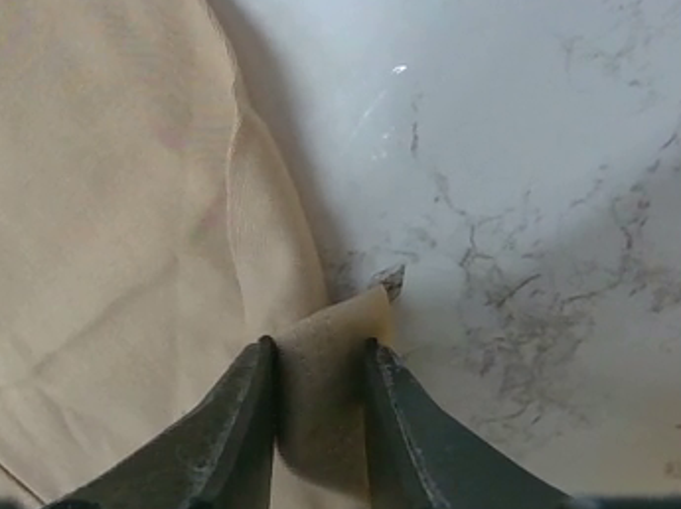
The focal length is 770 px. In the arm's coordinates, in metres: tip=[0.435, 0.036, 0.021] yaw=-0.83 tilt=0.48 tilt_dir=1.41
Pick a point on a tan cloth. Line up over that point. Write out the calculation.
Tan cloth: pixel (0, 214)
Where the gripper would land: (318, 367)
Offset right in the image ≈ -0.078 m
Offset up in the image ≈ 0.017 m
Image right, in the arm's axes = (cos(yaw), sin(yaw)) = (cos(-0.83), sin(-0.83)) = (0.675, -0.738)
Image up, in the arm's axes = (-sin(yaw), cos(yaw)) = (0.738, 0.675)
Move = offset right × image right + offset up × image up = -0.078 × (0.675, -0.738) + 0.017 × (0.738, 0.675) = (-0.040, 0.069) m
Target = tip + move = (0.435, 0.036) + (-0.040, 0.069) = (0.395, 0.105) m
Length of the move = √((-0.040)² + 0.069²) = 0.080 m
Already lined up (within 0.02 m)? 0.080 ≥ 0.02, so no
